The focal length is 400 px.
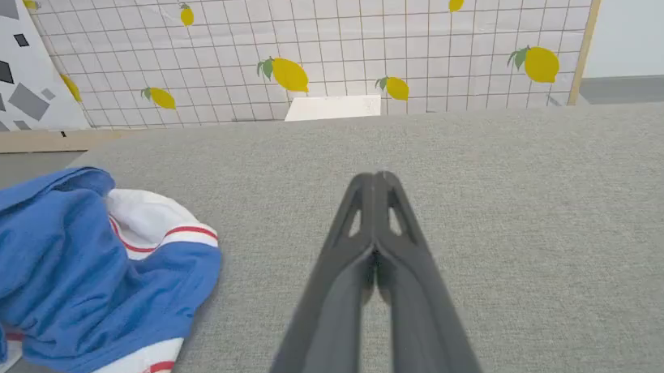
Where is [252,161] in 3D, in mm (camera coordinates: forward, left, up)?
(400, 79, 26)

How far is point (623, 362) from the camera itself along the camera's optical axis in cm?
20.4

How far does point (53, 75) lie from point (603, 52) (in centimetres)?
144.1

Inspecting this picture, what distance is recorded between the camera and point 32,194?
24.3 centimetres

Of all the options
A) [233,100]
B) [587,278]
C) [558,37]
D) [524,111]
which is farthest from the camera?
[233,100]

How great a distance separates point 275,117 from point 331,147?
2.140 feet

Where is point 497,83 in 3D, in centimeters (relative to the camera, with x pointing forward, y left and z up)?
(89.8, -39.4, 24.6)

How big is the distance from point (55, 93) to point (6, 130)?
0.784 ft

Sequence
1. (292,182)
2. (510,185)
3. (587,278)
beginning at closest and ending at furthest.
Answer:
(587,278) < (510,185) < (292,182)

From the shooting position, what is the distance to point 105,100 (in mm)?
1039

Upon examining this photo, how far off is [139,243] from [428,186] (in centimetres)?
23.7

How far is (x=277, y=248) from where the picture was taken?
0.981ft

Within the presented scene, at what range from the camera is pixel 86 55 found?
96.0cm

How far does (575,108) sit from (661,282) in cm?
26.3

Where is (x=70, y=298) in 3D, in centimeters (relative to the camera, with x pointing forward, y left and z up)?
(23.8, 15.0, -6.4)

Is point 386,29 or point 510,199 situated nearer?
point 510,199

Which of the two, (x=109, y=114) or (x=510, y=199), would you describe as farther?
(x=109, y=114)

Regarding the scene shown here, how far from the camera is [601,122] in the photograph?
0.387 meters

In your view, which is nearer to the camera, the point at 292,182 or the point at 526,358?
the point at 526,358

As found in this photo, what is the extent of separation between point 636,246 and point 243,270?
10.70 inches

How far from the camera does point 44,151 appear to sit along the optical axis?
1.175 metres

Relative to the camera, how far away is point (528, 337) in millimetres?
222

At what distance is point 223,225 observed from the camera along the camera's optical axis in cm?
32.6
